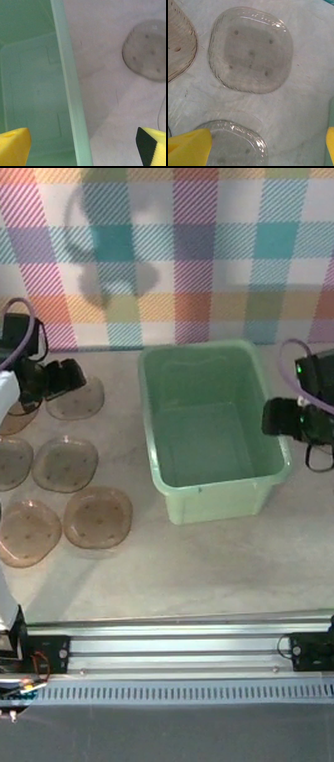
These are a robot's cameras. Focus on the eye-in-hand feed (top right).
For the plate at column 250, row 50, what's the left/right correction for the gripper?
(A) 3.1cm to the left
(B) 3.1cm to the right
A
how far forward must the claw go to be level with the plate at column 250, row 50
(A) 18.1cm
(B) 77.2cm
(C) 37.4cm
A
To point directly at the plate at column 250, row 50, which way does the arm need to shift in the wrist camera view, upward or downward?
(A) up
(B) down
A
